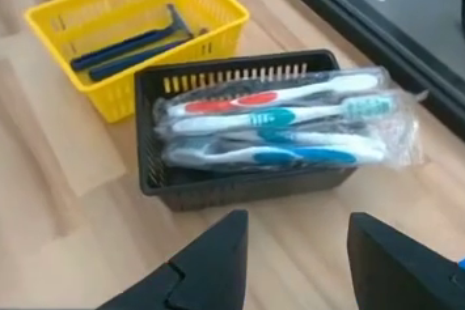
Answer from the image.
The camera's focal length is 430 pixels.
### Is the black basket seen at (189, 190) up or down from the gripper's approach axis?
down

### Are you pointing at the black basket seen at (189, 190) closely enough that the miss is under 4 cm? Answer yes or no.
no

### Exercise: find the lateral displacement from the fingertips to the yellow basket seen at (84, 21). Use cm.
left 17.3 cm

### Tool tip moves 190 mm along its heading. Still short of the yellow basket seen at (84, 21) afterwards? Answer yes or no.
yes

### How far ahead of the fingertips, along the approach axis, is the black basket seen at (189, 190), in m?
0.148 m

